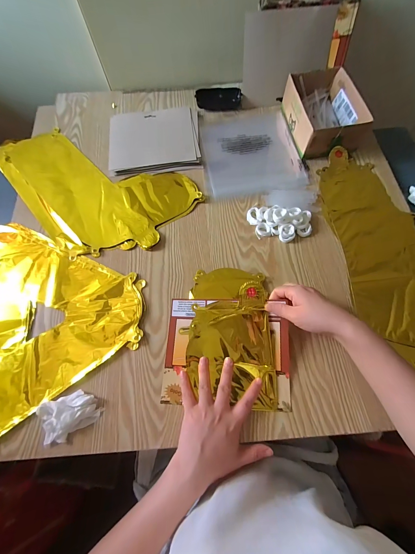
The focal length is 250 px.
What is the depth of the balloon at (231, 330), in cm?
39.6
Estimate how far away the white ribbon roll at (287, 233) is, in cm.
46.1
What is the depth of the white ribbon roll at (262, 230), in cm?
47.1
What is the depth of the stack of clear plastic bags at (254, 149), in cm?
55.8
